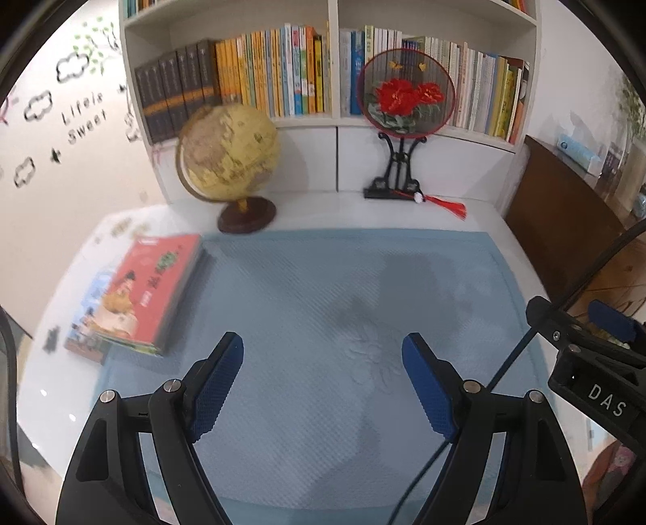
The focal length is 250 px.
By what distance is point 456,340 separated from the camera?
1.055 feet

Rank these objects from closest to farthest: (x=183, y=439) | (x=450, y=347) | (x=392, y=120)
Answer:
(x=183, y=439) → (x=450, y=347) → (x=392, y=120)

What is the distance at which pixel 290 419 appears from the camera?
262mm

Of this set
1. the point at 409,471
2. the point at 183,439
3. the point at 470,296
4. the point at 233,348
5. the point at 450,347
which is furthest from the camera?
the point at 470,296

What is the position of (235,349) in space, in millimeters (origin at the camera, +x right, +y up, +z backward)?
(-38, -36, -104)

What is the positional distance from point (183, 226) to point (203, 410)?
584 mm

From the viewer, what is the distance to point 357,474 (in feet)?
0.698

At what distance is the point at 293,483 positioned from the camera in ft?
0.679

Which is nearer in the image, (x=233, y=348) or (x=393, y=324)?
(x=233, y=348)

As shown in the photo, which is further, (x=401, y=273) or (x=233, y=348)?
(x=401, y=273)

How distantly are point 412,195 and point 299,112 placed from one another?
1.115ft

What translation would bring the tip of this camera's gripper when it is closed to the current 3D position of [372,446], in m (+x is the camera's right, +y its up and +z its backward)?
(0.062, -0.174, -0.105)

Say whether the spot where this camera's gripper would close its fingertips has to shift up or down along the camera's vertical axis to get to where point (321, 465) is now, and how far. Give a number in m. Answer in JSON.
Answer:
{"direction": "down", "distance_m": 0.191}

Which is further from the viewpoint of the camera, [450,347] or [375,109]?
[375,109]

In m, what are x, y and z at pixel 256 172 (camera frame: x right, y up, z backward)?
(-0.110, 0.168, -0.397)

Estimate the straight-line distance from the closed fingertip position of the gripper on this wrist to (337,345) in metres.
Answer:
0.212

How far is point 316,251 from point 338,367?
0.721 ft

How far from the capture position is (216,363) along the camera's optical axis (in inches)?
3.37

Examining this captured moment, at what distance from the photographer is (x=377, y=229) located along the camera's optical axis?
1.630ft

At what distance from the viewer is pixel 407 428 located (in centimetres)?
24.7

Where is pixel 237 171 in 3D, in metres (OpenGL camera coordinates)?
(-0.137, 0.162, -0.373)

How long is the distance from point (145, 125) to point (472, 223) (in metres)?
0.869

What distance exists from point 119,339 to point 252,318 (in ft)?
0.744

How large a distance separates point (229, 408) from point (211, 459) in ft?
0.255

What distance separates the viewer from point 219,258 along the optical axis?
44.7 centimetres

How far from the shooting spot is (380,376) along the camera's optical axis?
11.69 inches

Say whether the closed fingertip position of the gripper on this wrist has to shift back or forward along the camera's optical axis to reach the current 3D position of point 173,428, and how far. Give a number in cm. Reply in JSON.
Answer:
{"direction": "back", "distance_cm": 7.9}
